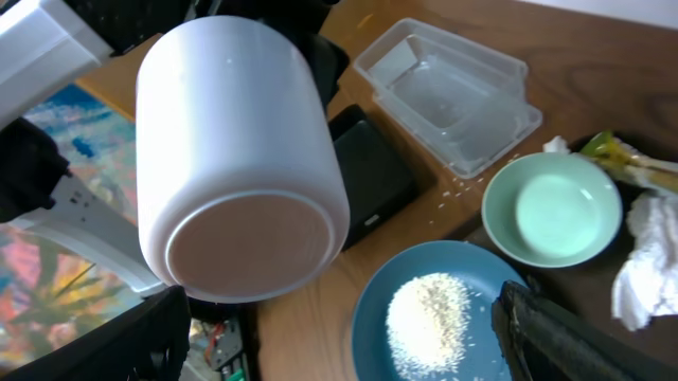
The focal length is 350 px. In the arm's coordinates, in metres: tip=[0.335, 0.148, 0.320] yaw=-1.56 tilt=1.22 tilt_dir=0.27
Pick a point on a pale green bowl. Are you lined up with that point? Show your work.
Pale green bowl: pixel (552, 201)
Going straight down, the gripper lands: below the image
Error right in the image ≈ 0.084 m
Error up in the image ≈ 0.204 m
Image right, in the arm's axes = (cos(yaw), sin(yaw)) = (cos(-1.56), sin(-1.56)) = (0.011, -1.000)
Image up, in the arm's axes = (-sin(yaw), cos(yaw)) = (1.000, 0.011)
Move = error right · image right + error up · image up = 0.084 · (0.011, -1.000) + 0.204 · (1.000, 0.011) = (0.205, -0.082) m
Goal = tip + move = (0.335, 0.148) + (0.205, -0.082) = (0.540, 0.066) m
Distance to move = √(0.205² + (-0.082)²) = 0.221 m
Lined up (within 0.02 m)? 0.221 ≥ 0.02, so no
